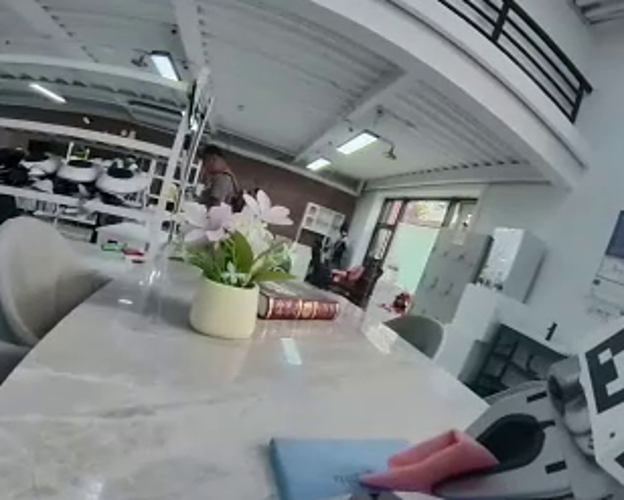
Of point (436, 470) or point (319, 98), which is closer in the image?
point (436, 470)

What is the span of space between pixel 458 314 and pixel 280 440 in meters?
3.13

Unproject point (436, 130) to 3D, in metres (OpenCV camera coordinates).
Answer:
(1.441, -1.517, 3.608)

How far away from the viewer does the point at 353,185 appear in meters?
5.70

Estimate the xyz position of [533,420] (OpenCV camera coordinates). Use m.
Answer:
(0.154, 0.111, 0.154)

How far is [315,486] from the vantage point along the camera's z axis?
18.1cm

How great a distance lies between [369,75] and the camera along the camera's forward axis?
10.130 feet

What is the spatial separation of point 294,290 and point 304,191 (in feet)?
16.95

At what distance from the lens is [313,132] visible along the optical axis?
16.599 feet

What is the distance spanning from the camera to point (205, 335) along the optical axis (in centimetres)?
43.6

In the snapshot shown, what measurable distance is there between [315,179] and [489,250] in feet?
11.57

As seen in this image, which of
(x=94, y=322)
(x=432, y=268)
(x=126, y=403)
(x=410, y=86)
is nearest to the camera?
(x=126, y=403)

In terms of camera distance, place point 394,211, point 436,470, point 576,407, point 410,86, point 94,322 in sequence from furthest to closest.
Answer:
point 394,211 > point 410,86 > point 94,322 > point 436,470 > point 576,407

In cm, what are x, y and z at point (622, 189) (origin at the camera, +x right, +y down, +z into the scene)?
(277.7, -79.5, 206.9)

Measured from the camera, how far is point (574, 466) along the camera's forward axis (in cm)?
10.3

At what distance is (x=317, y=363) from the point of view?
0.44 metres

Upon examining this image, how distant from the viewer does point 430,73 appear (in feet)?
7.25

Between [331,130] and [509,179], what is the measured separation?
2.49 metres

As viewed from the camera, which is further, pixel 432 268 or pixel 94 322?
pixel 432 268

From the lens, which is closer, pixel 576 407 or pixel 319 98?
pixel 576 407

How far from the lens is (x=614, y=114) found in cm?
231.8

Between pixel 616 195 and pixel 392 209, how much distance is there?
355.4 centimetres

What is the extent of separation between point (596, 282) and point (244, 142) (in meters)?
5.65
